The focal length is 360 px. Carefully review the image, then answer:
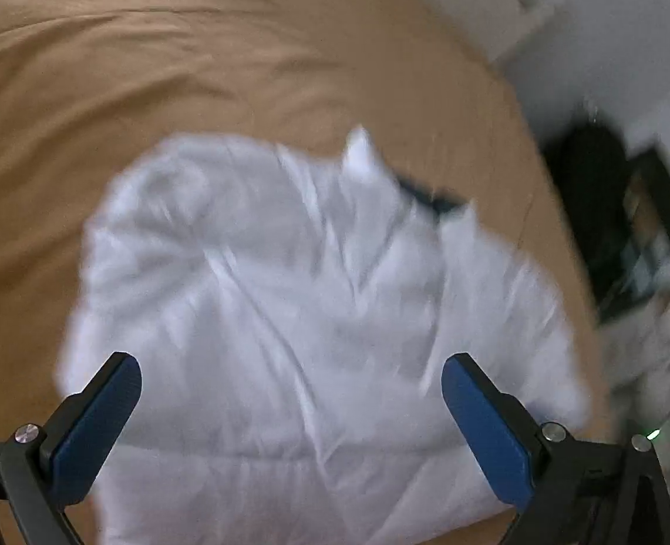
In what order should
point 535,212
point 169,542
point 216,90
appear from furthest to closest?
1. point 535,212
2. point 216,90
3. point 169,542

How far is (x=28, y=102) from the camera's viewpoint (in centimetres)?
19.8

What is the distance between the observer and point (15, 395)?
152 millimetres

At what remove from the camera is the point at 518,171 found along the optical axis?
2.750ft

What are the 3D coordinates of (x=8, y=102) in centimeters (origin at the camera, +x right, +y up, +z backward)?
(-27.1, 13.9, -18.4)

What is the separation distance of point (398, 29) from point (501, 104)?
0.493 meters

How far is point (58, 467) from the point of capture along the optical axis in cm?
5.2

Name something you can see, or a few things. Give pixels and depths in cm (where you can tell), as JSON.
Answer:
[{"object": "white wall", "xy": [594, 2]}, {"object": "white garment", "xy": [300, 337]}, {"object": "tan bedcover", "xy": [124, 90], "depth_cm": 26.6}]

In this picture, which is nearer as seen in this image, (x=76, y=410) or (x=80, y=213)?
(x=76, y=410)

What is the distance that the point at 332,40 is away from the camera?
54.2cm

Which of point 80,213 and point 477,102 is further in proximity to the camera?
point 477,102

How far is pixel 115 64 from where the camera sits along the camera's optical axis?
0.867ft

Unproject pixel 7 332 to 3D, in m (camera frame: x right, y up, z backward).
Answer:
(-0.210, -0.045, -0.161)

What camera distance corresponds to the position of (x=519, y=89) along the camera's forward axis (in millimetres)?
1573

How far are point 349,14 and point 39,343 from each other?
0.789 meters

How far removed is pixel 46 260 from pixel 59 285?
2.1cm

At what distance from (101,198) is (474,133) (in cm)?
76.3

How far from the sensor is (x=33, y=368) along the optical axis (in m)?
0.166
